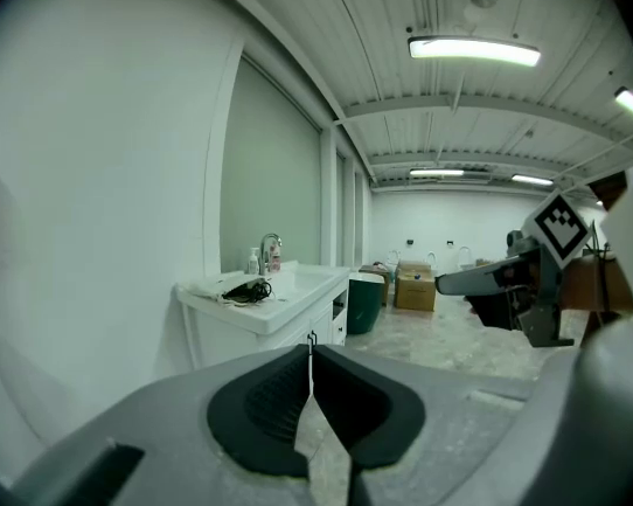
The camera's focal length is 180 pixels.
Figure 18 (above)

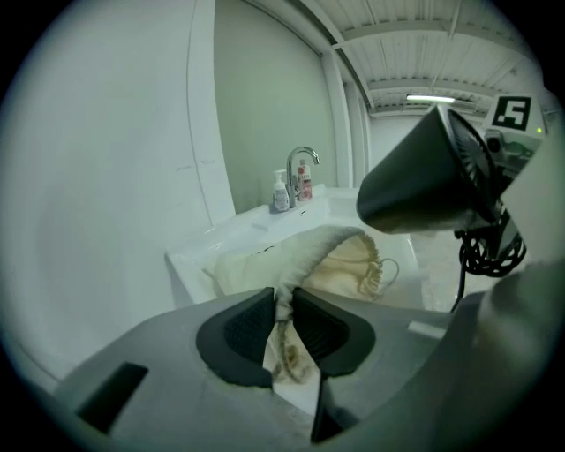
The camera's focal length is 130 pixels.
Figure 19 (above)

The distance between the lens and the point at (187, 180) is 1 ft.
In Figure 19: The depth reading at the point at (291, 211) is 2 ft.
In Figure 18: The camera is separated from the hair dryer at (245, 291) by 2 ft.
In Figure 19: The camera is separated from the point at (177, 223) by 1 ft.
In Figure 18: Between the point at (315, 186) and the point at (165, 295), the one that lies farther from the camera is the point at (315, 186).
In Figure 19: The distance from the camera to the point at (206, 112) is 1 ft.
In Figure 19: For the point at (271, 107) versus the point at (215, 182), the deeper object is the point at (271, 107).
